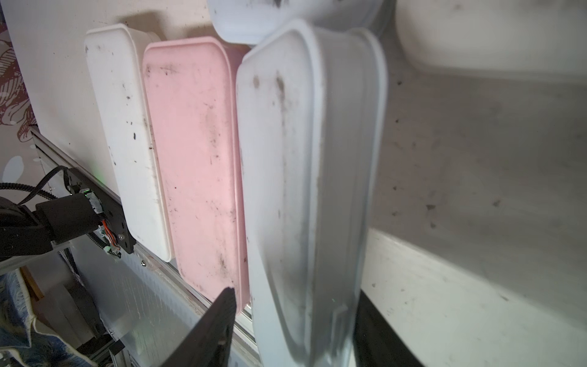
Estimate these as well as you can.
Q: side-to-side offset of the pink pencil case seen at <188, 68> from fingertips
Report lengths in millimetres. Leave out the unit. Positive means right.
A: -64
Q: Is the white case seen at <115, 43> sitting left or right of the fingertips?
A: left
Q: How much does the wrist need to advance for the fingertips to be even with the white case seen at <115, 43> (millimetres)? Leave out the unit.
A: 118
